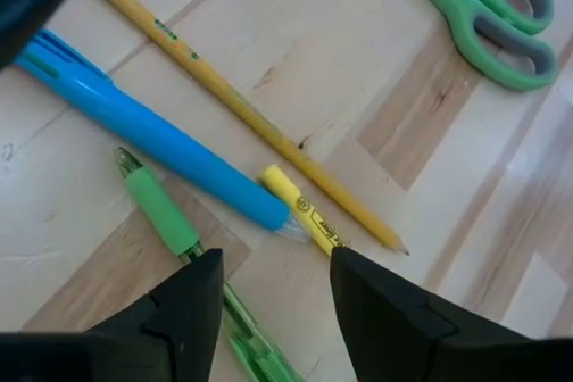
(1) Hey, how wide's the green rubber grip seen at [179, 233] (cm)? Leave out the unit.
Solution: 1.0
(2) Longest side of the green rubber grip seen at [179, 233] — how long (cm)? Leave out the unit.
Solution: 3.4
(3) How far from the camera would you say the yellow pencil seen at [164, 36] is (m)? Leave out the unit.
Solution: 0.148
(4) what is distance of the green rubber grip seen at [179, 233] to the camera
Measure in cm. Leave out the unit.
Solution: 13.6
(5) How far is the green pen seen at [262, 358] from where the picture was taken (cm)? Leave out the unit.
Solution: 14.2
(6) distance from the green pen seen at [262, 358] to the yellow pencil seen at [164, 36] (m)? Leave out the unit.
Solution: 0.133
